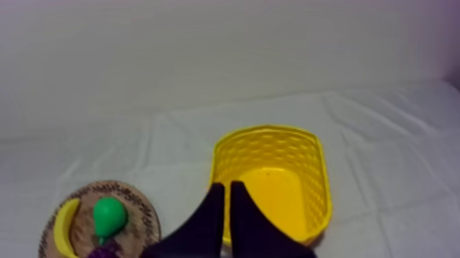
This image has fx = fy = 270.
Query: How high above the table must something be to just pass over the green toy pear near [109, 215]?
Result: Its top is 5.6cm up.
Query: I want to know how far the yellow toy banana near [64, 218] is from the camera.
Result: The camera is 45.6cm from the yellow toy banana near [64, 218].
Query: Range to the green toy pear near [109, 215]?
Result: Somewhere near 43.9cm.
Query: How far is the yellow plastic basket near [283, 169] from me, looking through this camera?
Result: I'd estimate 52.0cm.
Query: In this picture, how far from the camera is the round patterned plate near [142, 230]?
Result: Maybe 45.4cm.
